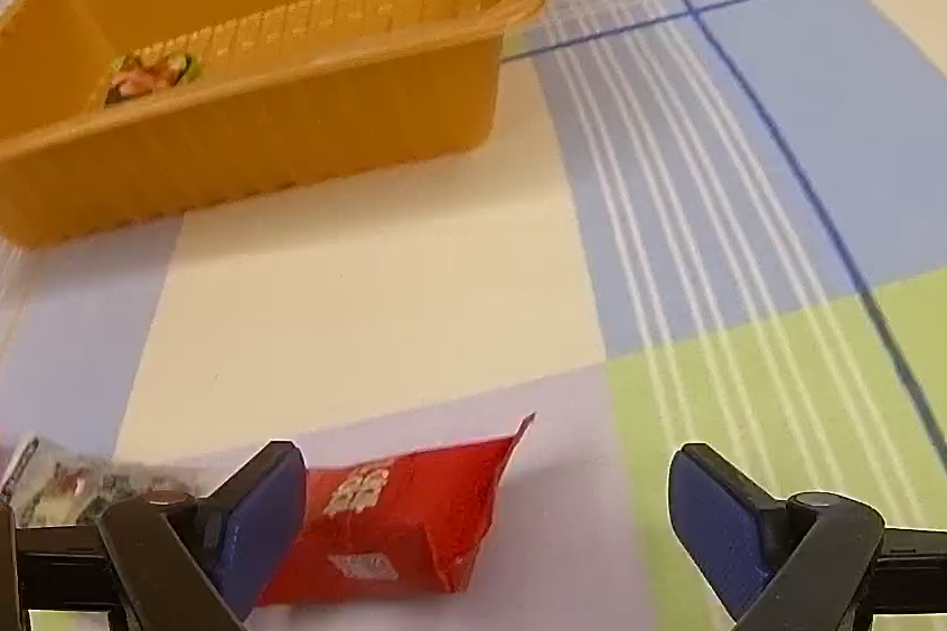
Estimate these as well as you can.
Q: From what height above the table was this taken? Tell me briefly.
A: The lens's height over the table is 16.7 cm.
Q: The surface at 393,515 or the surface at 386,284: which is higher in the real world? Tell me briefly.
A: Of the surface at 393,515 and the surface at 386,284, the surface at 393,515 is higher.
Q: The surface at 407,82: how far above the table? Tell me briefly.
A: Measured up from the table, the surface at 407,82 is at 4.0 cm.
